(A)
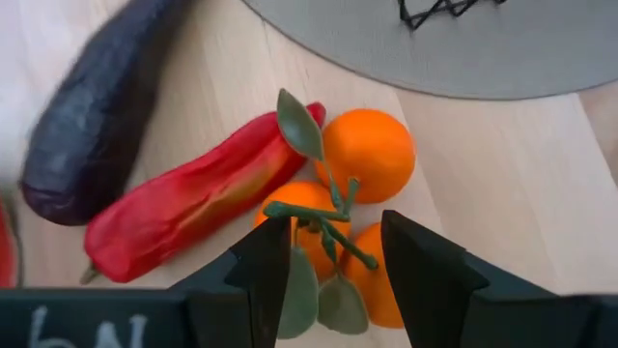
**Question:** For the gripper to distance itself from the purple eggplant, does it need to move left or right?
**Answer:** right

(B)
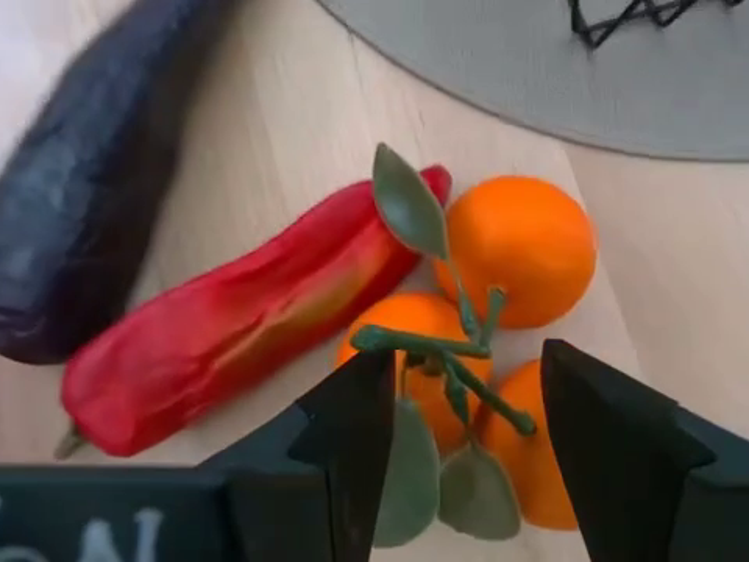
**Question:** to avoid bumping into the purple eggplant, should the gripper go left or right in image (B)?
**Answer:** right

